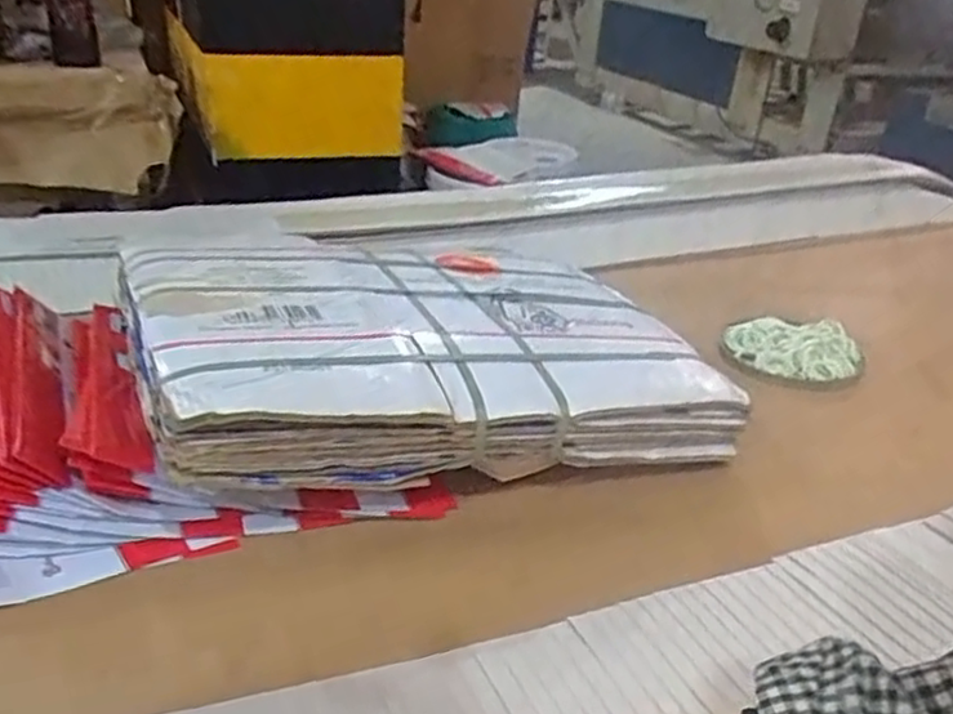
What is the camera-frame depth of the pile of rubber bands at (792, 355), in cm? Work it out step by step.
Edges: (721, 346), (862, 355)
Actual size across the line of sight ≈ 16.7 cm
Size in pixels = √((862 − 721)² + (355 − 346)²) = 141 px
Focal length ≈ 850 px
Depth = focal length × actual size ÷ size in pixels = 850 × 16.7 ÷ 141 = 100.7 cm
